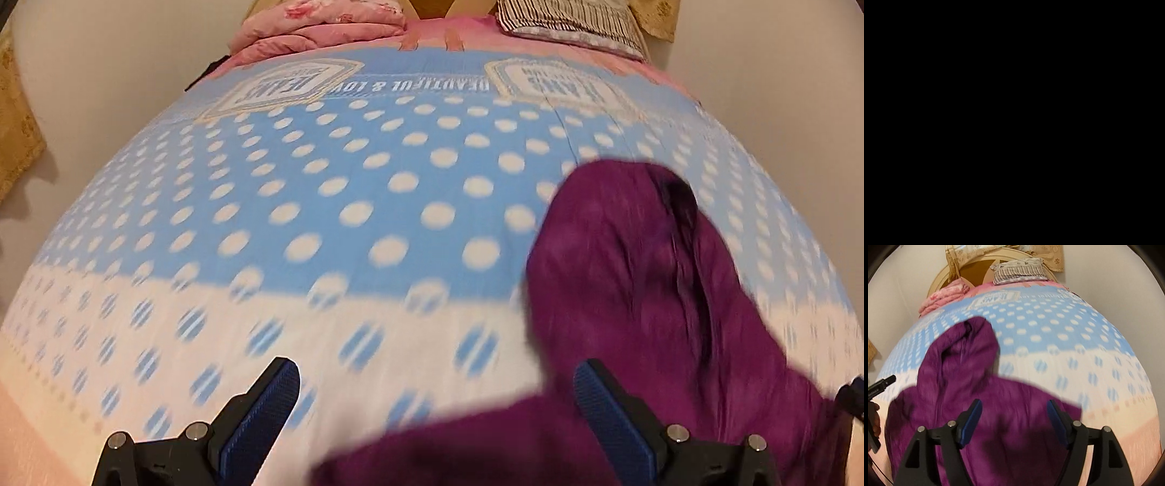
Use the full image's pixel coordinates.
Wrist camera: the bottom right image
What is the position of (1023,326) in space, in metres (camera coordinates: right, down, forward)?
(0.031, -0.136, 0.325)

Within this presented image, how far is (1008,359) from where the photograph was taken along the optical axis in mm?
250

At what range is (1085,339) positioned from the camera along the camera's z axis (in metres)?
0.257

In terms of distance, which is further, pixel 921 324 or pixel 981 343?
pixel 921 324

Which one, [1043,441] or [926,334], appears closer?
[1043,441]

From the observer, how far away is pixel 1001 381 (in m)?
0.193

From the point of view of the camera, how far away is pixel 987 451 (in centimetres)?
12.4

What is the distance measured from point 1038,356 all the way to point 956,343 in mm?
213

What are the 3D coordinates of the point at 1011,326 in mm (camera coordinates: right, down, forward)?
(-6, -138, 333)

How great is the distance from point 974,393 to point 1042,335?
221 millimetres

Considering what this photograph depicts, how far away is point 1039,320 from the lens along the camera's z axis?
1.096ft

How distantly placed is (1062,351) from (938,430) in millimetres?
263

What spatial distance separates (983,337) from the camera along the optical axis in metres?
0.266

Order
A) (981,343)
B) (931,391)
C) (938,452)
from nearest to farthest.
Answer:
(938,452), (931,391), (981,343)

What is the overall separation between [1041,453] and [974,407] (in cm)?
10.7

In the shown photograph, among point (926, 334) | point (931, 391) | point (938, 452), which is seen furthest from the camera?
point (926, 334)

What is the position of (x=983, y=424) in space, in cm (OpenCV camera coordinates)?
(-4.4, 8.0, 15.1)

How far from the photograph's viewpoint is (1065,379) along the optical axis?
7.87 inches

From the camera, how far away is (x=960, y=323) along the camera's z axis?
11.95 inches

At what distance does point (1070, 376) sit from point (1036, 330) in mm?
171

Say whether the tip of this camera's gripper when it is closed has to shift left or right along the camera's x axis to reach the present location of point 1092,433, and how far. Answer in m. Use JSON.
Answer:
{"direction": "right", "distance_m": 0.060}

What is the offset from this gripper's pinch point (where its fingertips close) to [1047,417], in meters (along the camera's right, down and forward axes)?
(0.046, 0.028, 0.016)

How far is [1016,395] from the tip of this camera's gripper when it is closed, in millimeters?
46

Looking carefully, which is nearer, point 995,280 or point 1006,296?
point 1006,296

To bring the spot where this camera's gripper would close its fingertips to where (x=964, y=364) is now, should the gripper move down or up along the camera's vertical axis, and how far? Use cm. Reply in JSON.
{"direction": "up", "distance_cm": 5.0}

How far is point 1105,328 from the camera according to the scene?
0.286 metres

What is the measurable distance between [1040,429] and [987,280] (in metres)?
1.530
